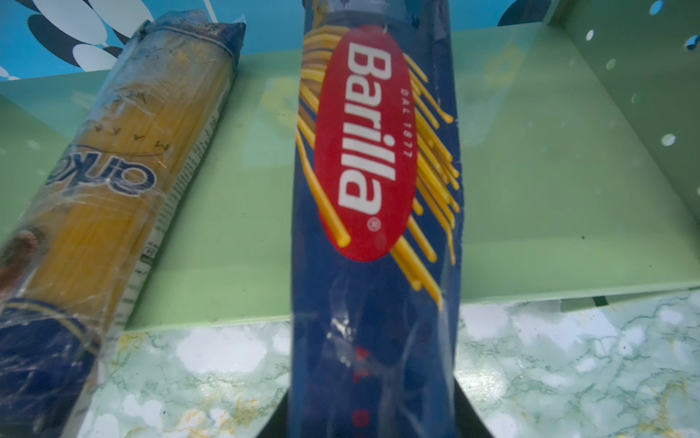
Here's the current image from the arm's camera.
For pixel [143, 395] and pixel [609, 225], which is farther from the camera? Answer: Pixel [143, 395]
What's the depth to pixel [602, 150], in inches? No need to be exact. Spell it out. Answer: Six inches
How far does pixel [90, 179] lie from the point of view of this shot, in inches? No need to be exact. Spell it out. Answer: Four inches
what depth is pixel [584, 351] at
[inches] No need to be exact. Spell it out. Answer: Eight inches
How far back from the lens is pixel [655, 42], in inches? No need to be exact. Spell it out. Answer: Five inches
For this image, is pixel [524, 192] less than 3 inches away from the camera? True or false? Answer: False
